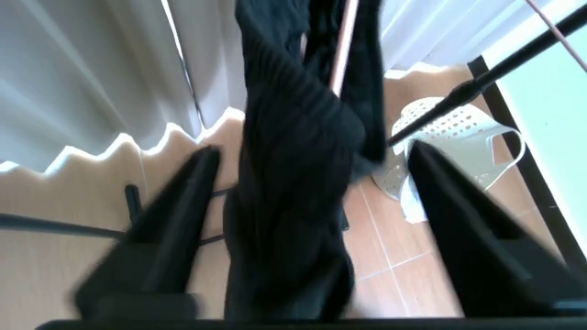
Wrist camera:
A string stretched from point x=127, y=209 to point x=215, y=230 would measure 34.3cm.
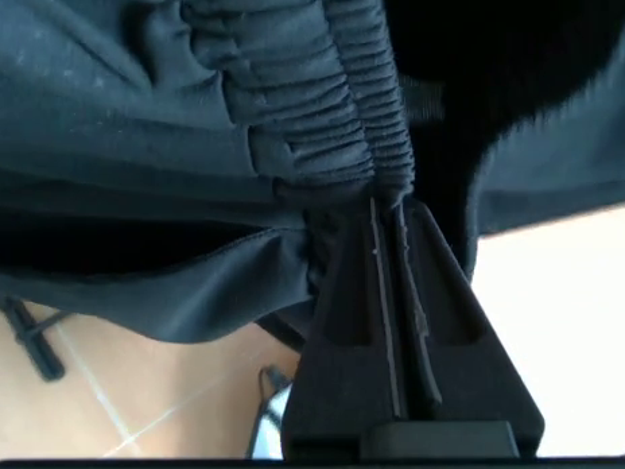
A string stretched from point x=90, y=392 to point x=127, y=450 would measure 16.3cm.
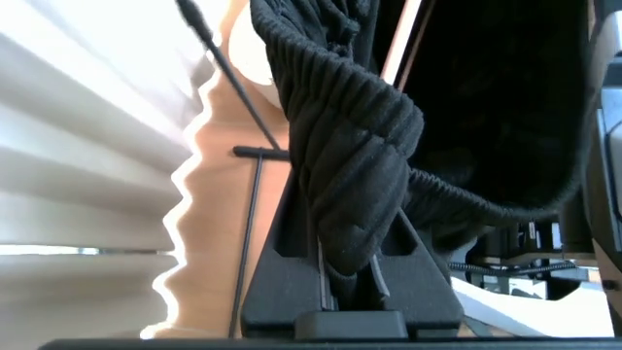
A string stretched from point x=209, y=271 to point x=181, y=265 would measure 12.4cm.
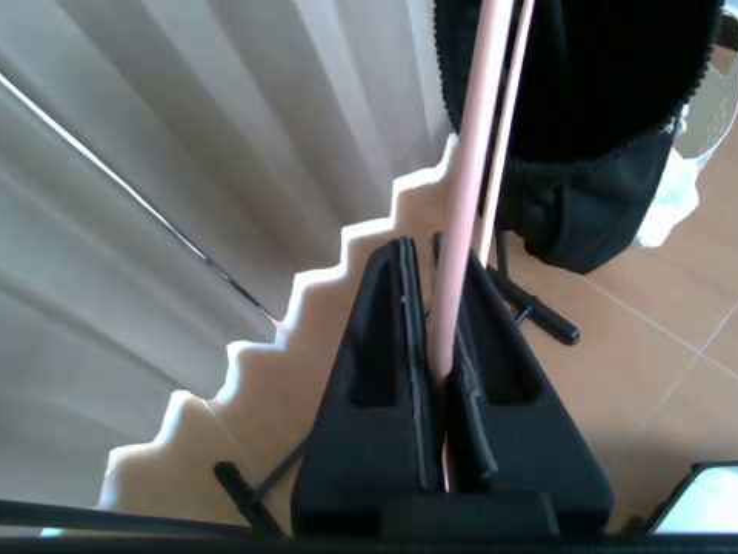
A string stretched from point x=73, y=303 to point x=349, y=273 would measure 67.7cm.
